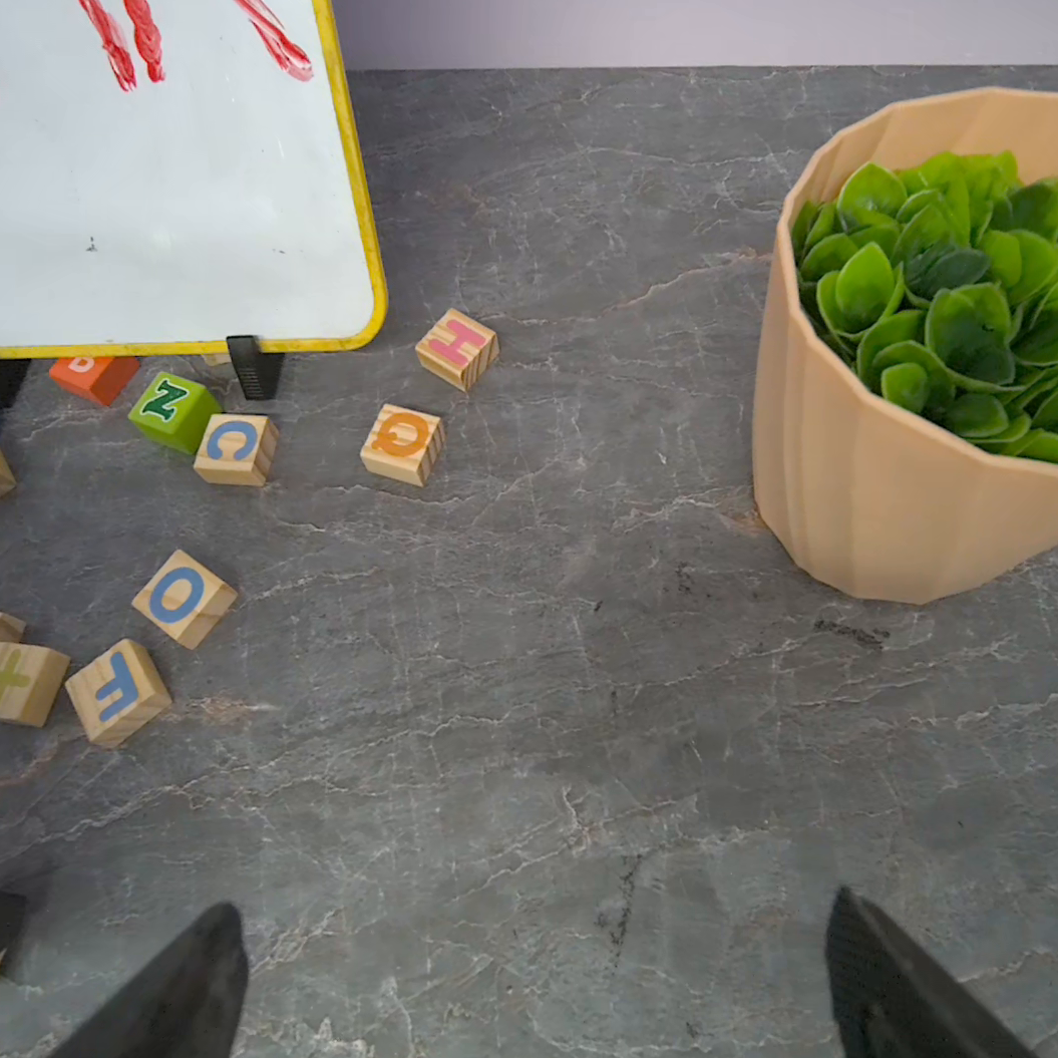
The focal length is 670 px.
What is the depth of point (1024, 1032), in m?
0.217
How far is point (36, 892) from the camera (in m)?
0.263
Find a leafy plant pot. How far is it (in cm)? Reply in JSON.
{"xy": [893, 508], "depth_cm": 20.2}
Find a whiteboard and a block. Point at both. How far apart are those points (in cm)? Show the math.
Whiteboard: pixel (17, 165), depth ≈ 29.4 cm
Block: pixel (184, 596), depth ≈ 29.3 cm
Offset across the image ≈ 19.0 cm
Depth offset = 29.4 − 29.3 = 0.1 cm
Distance = √(offset across the image² + depth offset²) = √(19.0² + 0.1²) = 19.0 cm
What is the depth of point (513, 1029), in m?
0.231
